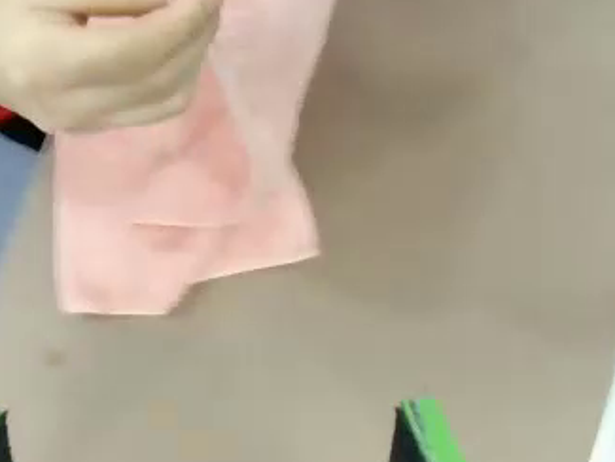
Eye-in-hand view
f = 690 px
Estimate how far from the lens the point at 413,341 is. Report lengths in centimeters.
It's roughly 58.3 centimeters from the lens.
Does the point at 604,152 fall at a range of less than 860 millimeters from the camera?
Yes.
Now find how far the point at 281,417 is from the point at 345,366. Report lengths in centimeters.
Approximately 7.1 centimeters.
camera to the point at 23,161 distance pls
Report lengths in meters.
Its depth is about 1.748 meters.
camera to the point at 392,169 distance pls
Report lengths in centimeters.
The point at 392,169 sits about 62.8 centimeters away.
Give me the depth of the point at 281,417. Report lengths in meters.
About 0.583 meters.
